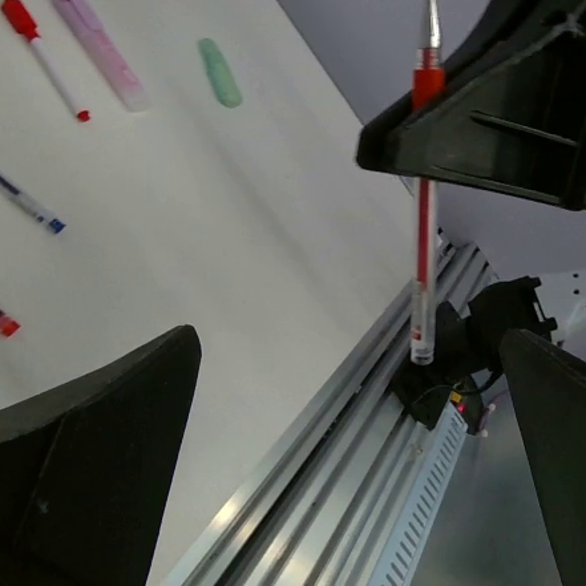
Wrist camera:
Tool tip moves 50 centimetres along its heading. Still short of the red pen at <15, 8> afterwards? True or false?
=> False.
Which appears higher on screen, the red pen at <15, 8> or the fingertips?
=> The red pen at <15, 8>.
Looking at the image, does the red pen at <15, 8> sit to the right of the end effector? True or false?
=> False.
